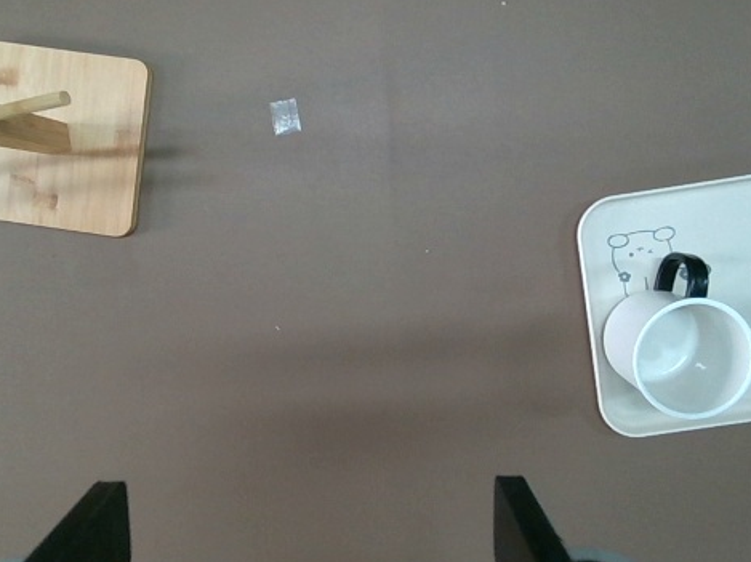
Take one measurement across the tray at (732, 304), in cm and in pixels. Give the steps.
Actual size ≈ 22.0 cm
Opposite edges: (716, 181), (748, 422)
Apparent size = sqrt((748 - 716)^2 + (422 - 181)^2) = 243 px
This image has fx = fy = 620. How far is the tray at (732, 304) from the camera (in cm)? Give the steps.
Depth = focal length * actual size / apparent size = 620 * 22.0 / 243 = 56.1 cm
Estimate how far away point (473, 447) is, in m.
0.568
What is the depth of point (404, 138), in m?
0.553
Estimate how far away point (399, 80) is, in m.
0.550
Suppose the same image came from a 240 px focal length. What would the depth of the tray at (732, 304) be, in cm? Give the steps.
Depth = focal length * actual size / apparent size = 240 * 22.0 / 243 = 21.7 cm
